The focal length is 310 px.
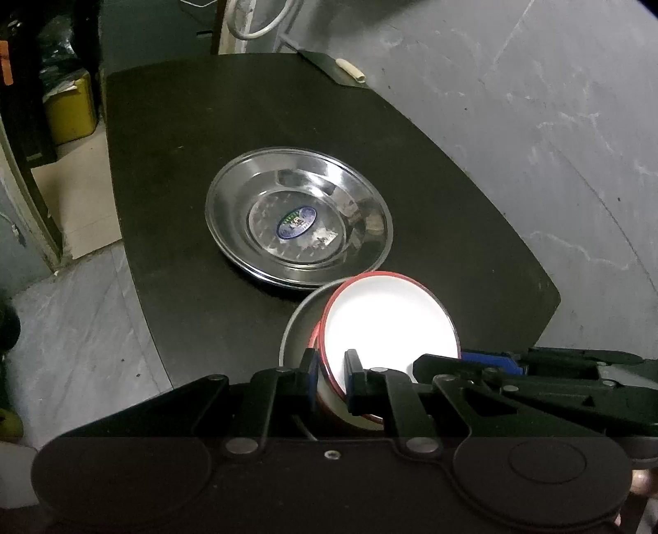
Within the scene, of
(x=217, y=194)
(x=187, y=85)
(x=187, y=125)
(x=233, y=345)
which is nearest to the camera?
(x=233, y=345)

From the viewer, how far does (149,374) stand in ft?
2.606

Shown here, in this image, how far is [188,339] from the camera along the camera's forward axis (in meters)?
0.202

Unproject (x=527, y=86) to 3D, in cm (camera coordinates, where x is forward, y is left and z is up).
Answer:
(30.4, -27.7, 28.0)

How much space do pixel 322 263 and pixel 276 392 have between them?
17.4 centimetres

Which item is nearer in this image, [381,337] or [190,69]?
[381,337]

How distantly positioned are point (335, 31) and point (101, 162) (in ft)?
4.162

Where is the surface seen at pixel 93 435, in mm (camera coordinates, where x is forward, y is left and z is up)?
(50, 58, -37)

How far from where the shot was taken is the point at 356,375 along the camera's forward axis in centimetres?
11.8

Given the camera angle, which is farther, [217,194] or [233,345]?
[217,194]

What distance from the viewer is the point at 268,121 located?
0.361 meters

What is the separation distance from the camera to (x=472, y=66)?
0.354m

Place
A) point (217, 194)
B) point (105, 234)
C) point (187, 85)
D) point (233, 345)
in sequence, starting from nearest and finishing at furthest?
point (233, 345), point (217, 194), point (187, 85), point (105, 234)

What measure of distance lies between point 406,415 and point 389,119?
511mm

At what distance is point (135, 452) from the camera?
0.049 meters

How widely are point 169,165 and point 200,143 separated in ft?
0.169

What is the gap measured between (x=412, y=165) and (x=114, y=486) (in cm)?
45.1

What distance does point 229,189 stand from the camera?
0.250m

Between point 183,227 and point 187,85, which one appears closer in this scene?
point 183,227

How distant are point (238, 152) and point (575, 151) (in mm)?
439

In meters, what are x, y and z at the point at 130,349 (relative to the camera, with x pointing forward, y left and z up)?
(0.809, 0.640, -0.211)

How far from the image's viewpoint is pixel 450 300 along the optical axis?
29.6 cm

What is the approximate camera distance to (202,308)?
21.7cm
